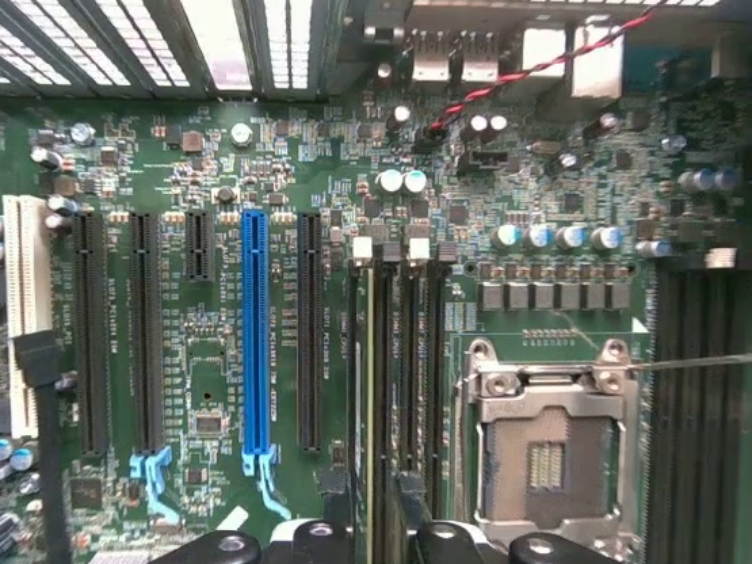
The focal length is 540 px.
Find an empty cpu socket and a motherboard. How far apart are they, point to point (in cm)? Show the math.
Empty cpu socket: at (549, 452), depth: about 21.4 cm
Motherboard: at (214, 180), depth: about 20.1 cm
Gap in the image plane: about 16.9 cm
Depth gap = 21.4 - 20.1 = 1.3 cm
Distance = sqrt(gap in the image plane^2 + depth gap^2) = sqrt(16.9^2 + 1.3^2) = 16.9 cm
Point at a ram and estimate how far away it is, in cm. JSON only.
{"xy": [367, 383], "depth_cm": 20.7}
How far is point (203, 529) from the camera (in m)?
0.209
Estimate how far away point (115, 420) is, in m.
0.204
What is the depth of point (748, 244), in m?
0.215
